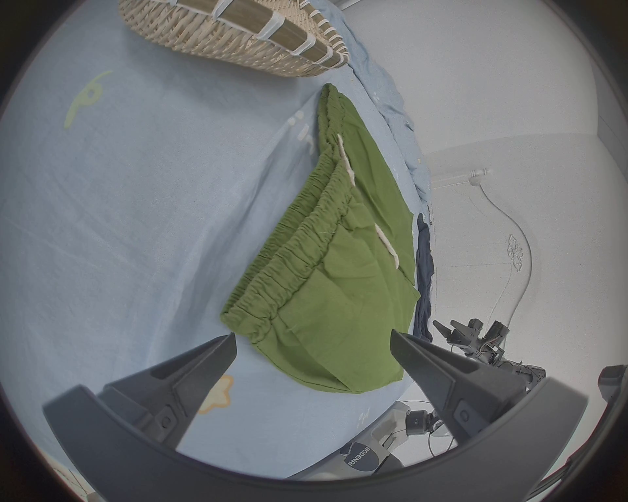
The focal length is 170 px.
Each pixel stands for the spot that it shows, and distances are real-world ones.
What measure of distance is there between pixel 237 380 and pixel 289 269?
9.3 centimetres

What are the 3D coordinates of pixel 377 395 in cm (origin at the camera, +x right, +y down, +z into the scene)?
(13.9, 31.4, 28.5)

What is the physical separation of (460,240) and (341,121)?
1.11 m

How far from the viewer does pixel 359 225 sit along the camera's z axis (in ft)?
0.52

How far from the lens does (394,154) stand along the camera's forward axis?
501 mm

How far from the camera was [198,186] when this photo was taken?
0.09m

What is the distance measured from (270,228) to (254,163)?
0.185 ft

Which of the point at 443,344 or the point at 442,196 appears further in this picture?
the point at 442,196

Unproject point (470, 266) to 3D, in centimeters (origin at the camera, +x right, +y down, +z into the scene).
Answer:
(91.2, 9.0, 76.9)

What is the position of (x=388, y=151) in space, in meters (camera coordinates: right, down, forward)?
(0.227, -0.304, 0.447)

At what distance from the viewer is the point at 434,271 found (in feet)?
3.00

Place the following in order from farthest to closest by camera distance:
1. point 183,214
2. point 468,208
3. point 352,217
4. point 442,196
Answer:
point 442,196, point 468,208, point 352,217, point 183,214

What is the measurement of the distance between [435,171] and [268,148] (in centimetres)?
177.1

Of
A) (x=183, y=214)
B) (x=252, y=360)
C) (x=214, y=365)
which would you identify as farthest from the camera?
(x=252, y=360)

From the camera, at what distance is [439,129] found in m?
1.16

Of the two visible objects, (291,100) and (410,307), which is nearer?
(291,100)

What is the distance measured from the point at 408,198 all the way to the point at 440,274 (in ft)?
2.02

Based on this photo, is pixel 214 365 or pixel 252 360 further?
pixel 252 360

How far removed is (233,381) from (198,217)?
11.7cm

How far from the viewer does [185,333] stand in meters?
0.08

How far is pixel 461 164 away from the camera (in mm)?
1111

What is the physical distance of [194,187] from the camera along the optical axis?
93mm

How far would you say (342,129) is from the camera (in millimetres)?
200
